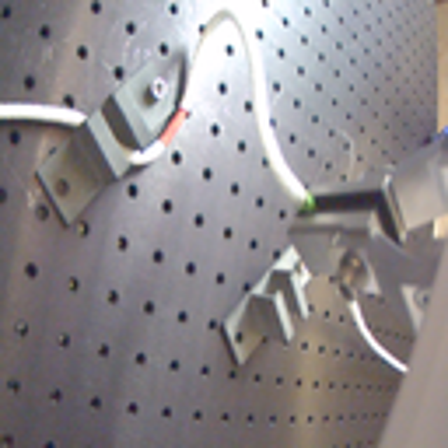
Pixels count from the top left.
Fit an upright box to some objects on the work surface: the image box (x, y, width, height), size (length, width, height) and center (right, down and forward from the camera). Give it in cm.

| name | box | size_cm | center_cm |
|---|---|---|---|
| gray metal bracket | [35, 56, 151, 168] | [11.2, 3.0, 2.6] | [-5.6, -4.4, 20.6] |
| gray metal bracket | [224, 245, 88, 119] | [8.7, 4.2, 3.0] | [4.3, 5.0, 27.5] |

